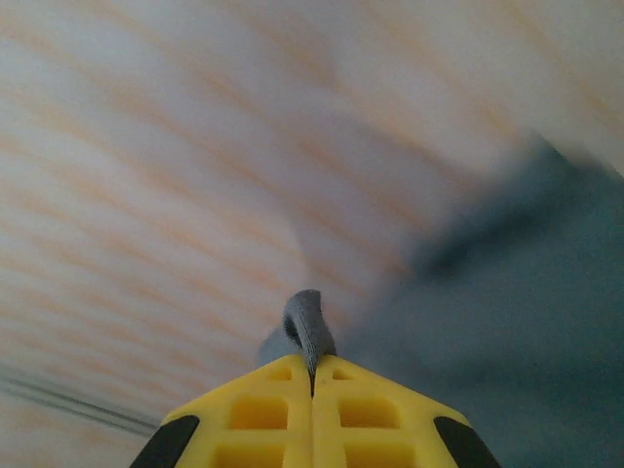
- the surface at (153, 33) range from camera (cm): 36
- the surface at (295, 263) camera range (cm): 53
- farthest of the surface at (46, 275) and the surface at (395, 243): surface at (46, 275)
